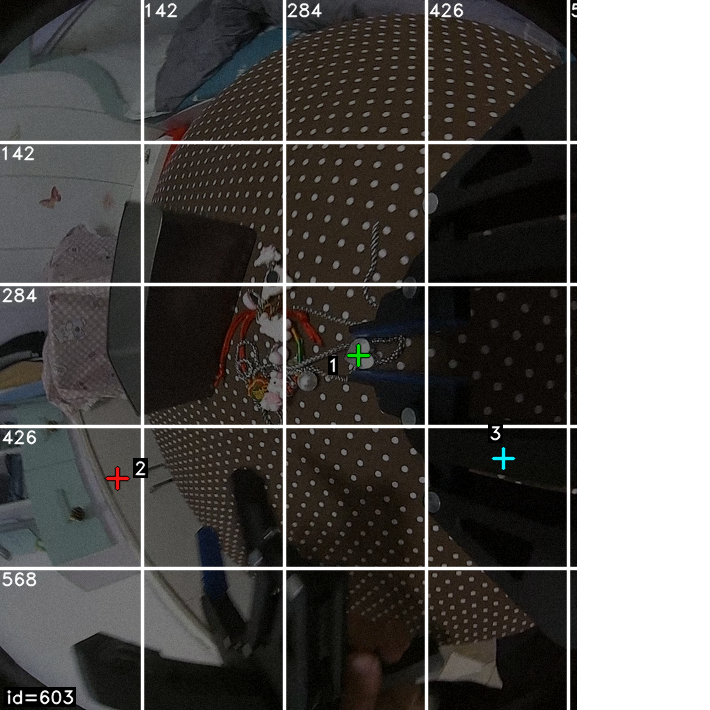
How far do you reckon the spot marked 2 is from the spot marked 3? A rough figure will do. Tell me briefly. Best guess: 0.92 m.
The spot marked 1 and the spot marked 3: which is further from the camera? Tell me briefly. Looks like the spot marked 1.
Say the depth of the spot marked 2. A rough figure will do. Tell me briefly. Close to 0.67 m.
